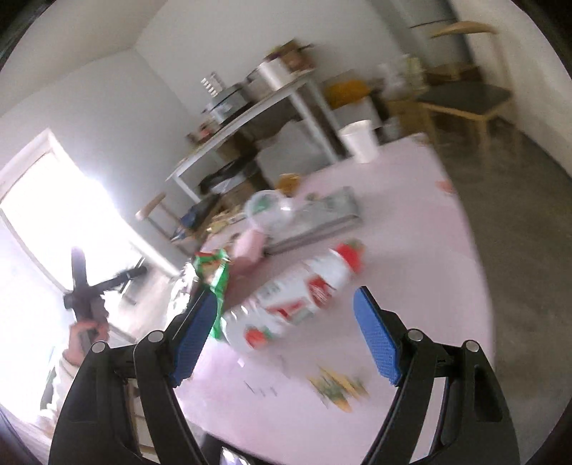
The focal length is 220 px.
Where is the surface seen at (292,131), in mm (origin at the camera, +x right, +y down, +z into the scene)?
(65, -803, 1558)

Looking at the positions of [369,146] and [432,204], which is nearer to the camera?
[432,204]

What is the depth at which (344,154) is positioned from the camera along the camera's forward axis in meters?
1.518

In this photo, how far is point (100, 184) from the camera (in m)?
1.364

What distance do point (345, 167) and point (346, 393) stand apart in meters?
0.461

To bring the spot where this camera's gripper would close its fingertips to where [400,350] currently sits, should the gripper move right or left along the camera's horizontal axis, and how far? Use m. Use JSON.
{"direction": "right", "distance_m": 0.043}

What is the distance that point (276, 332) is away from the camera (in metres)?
0.261

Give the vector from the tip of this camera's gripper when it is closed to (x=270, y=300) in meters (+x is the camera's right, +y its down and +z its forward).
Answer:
(-0.018, 0.042, 0.130)

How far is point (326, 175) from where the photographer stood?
20.20 inches

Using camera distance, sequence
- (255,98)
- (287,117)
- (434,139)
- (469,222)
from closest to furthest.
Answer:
(469,222), (434,139), (255,98), (287,117)

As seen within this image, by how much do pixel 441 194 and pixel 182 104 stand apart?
2.824 meters

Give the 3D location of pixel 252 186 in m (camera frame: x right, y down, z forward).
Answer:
(-0.237, -0.374, 1.615)

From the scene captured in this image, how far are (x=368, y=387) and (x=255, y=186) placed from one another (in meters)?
1.588

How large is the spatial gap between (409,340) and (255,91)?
1.473 meters

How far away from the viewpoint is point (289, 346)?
24.7 cm

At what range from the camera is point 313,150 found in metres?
1.556

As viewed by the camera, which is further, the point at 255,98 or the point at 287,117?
the point at 287,117

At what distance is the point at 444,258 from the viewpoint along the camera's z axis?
203mm

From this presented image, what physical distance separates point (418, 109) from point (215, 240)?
158.6 centimetres

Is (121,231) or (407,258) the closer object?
(407,258)

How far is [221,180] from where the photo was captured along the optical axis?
159.4 cm

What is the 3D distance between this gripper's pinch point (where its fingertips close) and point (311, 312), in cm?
14.7

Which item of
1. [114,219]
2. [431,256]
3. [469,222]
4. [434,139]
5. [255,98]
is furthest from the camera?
[114,219]

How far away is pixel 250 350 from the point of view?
0.266 meters

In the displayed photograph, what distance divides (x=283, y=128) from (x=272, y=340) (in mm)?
1648

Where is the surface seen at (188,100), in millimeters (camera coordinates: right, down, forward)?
(-1150, -1621, 2091)

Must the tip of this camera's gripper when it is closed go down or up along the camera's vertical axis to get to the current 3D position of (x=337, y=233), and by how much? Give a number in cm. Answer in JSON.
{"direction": "up", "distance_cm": 4.0}
